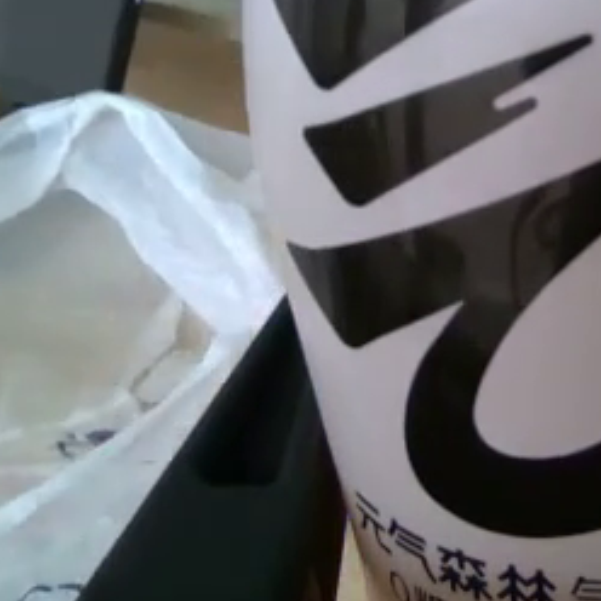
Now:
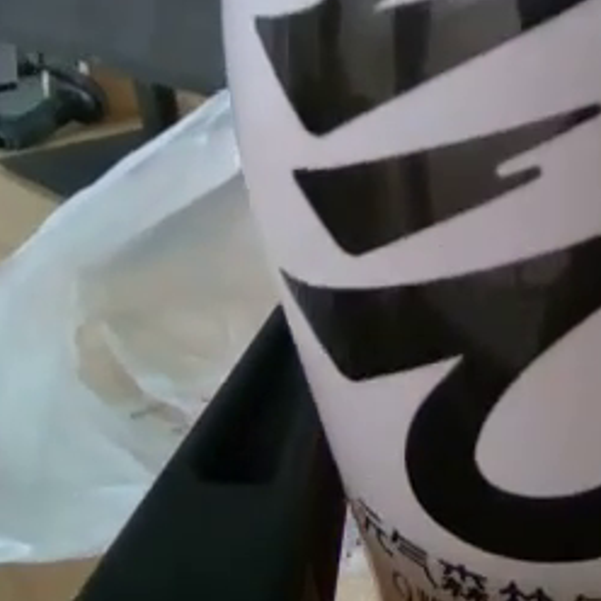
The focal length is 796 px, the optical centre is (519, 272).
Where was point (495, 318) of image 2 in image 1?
moved
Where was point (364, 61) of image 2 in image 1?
moved
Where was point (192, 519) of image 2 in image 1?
on the gripper
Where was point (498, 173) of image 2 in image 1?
moved
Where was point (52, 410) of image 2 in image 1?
out of view
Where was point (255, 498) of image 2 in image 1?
on the gripper
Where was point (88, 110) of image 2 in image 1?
out of view
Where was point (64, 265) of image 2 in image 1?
out of view
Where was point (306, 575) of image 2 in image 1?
on the gripper
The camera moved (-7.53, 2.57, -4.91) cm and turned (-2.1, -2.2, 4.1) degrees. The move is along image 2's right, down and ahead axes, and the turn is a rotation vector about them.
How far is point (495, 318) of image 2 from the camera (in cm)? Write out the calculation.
Same point in image 1: it moved, so can't triangulate
Depth by eye ≈ 6.3 cm
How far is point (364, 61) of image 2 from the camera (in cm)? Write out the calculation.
Same point in image 1: it moved, so can't triangulate
Depth by eye ≈ 5.8 cm
